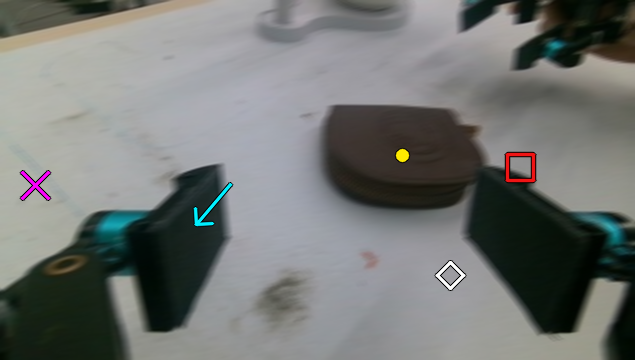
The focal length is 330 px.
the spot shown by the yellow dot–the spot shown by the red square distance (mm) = 119
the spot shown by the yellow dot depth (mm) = 209
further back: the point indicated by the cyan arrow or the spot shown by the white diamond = spot shown by the white diamond
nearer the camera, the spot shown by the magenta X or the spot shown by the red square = spot shown by the magenta X
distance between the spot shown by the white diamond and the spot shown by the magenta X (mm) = 247
